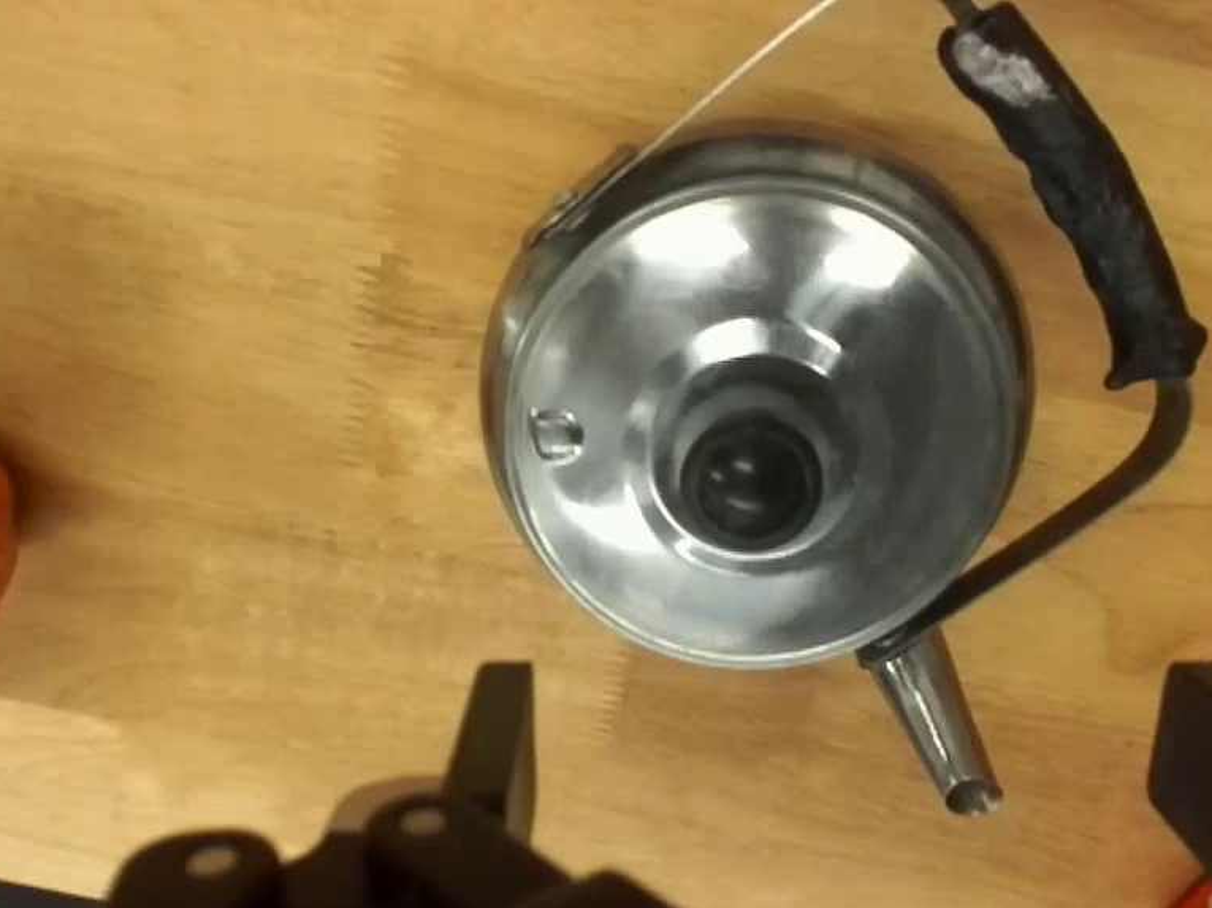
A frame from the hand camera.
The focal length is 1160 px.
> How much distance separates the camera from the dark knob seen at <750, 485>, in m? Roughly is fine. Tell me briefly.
From the viewpoint of this photo, the dark knob seen at <750, 485> is 0.21 meters away.
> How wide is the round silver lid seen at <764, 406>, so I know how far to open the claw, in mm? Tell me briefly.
To fit around the round silver lid seen at <764, 406>, the fingers should spread 102 millimeters.
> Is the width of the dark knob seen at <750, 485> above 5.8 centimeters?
No.
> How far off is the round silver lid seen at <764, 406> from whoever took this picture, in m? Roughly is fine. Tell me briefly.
Along the camera's viewing axis, the round silver lid seen at <764, 406> is 0.21 meters out.
